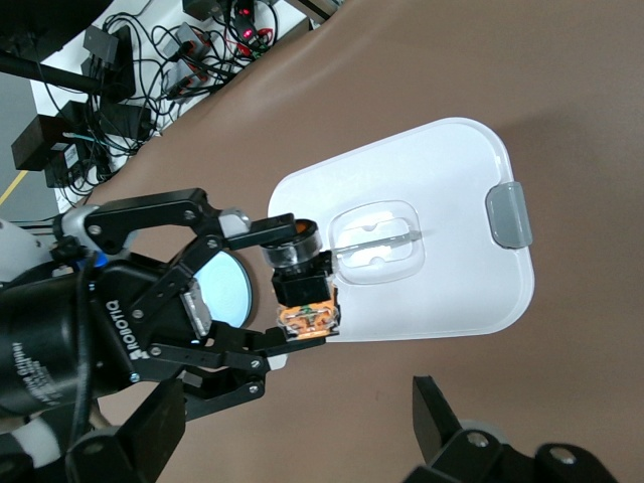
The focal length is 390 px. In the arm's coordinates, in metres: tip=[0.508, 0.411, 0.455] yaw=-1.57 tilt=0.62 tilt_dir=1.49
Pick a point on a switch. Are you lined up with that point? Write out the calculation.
Switch: pixel (300, 272)
Going straight down, the gripper lands at: (477, 281)
Error right in the picture: about -0.035 m
Error up in the picture: about 0.039 m
Picture right, in the arm's axes = (cos(yaw), sin(yaw)) = (cos(-1.57), sin(-1.57)) = (0.001, -1.000)
Picture up, in the arm's axes = (-sin(yaw), cos(yaw)) = (1.000, 0.001)
Move = error right * picture right + error up * picture up = -0.035 * (0.001, -1.000) + 0.039 * (1.000, 0.001) = (0.039, 0.035) m
Goal = tip + move = (0.508, 0.411) + (0.039, 0.035) = (0.547, 0.446) m
Distance to move = sqrt(0.039^2 + 0.035^2) = 0.052 m
Lined up (within 0.02 m)? 0.052 >= 0.02, so no
